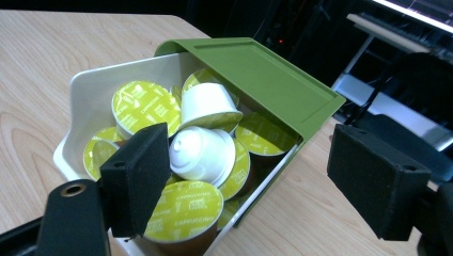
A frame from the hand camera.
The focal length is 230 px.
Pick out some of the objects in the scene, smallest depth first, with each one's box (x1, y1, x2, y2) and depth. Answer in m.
green plastic lid: [144, 181, 223, 243], 0.141 m
green plastic lid: [83, 127, 123, 180], 0.160 m
green plastic lid: [219, 139, 251, 201], 0.173 m
green plastic lid: [112, 81, 181, 137], 0.176 m
green plastic lid: [179, 111, 243, 133], 0.186 m
green plastic lid: [235, 112, 297, 156], 0.192 m
green plastic lid: [155, 37, 345, 142], 0.206 m
green plastic lid: [182, 68, 239, 107], 0.213 m
green plastic lid: [170, 85, 182, 109], 0.218 m
black chair: [345, 53, 453, 182], 0.801 m

